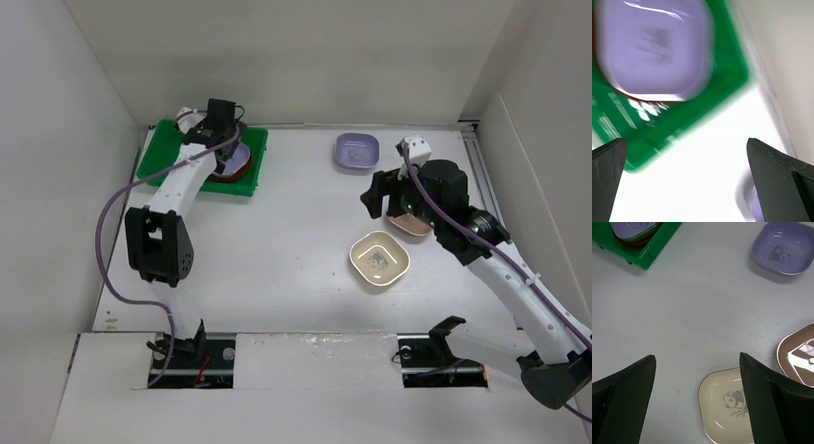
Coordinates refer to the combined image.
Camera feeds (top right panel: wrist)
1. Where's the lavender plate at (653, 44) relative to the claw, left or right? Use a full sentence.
To grasp the lavender plate at (653, 44), the jaws have to slide left.
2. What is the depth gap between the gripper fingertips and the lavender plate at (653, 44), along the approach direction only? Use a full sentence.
To be level with the lavender plate at (653, 44), the gripper must still advance 7.4 inches.
